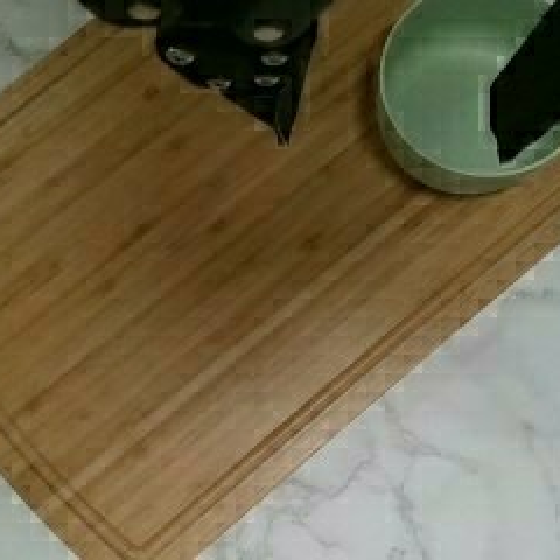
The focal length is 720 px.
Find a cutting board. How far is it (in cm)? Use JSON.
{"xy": [218, 304], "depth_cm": 42.5}
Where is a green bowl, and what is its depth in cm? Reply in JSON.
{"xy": [449, 106], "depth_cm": 43.4}
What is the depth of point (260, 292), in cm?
42.5
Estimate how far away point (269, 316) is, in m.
0.423
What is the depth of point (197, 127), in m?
0.444
